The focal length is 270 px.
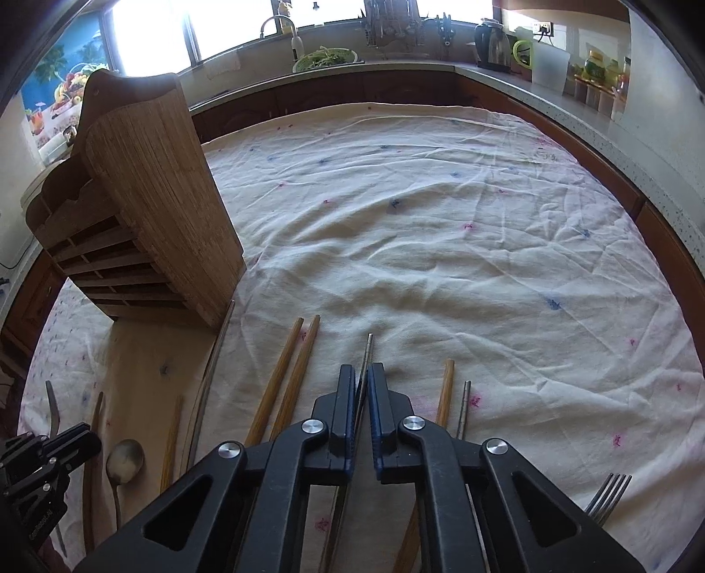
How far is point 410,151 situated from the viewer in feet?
0.850

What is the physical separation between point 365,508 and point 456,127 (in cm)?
40.3

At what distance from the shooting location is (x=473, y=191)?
0.669 ft

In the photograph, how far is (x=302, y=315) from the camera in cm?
15.0

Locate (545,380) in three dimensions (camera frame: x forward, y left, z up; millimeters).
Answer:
(109, -95, -39)

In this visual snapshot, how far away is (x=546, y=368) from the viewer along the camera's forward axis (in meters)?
0.112

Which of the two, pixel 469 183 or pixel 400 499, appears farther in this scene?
pixel 469 183

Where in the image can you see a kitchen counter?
[506, 77]

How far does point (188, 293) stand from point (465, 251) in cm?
16.7

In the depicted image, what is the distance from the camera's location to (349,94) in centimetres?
82.2

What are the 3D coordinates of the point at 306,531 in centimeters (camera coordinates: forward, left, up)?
(8.5, 2.2, -9.9)

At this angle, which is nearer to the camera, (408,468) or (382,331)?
(408,468)

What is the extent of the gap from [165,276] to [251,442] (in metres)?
0.090

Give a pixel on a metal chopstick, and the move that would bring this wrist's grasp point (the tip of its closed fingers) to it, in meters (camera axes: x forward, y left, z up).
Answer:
(368,348), offset (0.005, -0.004, 0.013)

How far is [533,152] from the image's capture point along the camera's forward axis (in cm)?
25.1

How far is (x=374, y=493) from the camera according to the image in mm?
94

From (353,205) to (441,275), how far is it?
0.311 feet

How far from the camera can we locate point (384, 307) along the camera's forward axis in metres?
0.147

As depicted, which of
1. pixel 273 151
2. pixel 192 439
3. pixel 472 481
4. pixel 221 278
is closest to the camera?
pixel 472 481
